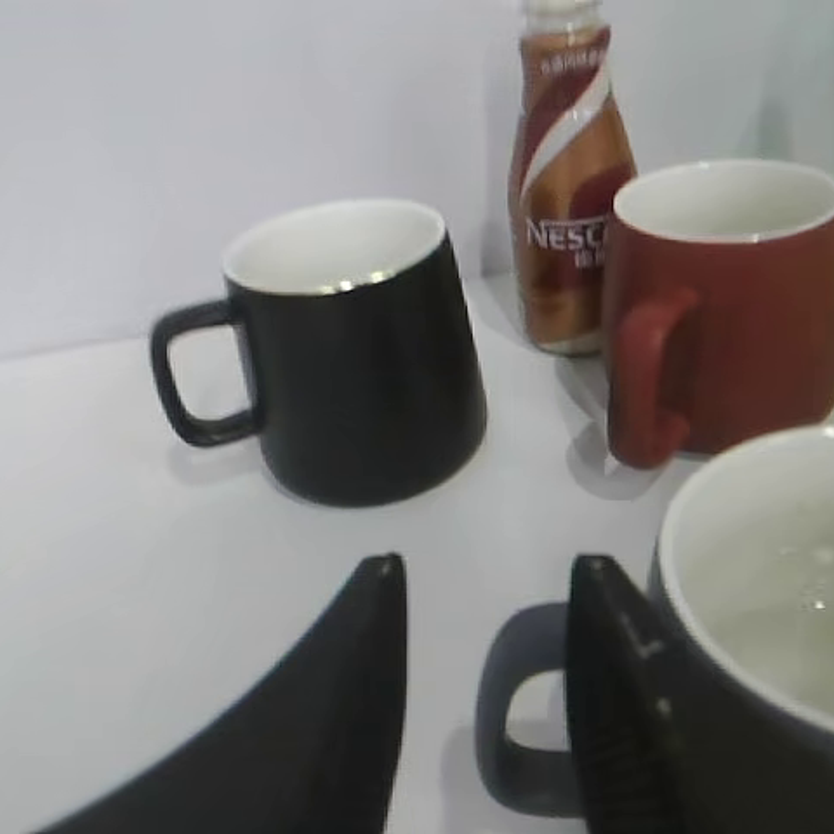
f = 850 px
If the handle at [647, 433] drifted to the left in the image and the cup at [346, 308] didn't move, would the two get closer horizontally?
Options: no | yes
yes
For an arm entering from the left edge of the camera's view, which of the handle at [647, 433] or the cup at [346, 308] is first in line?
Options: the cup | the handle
the cup
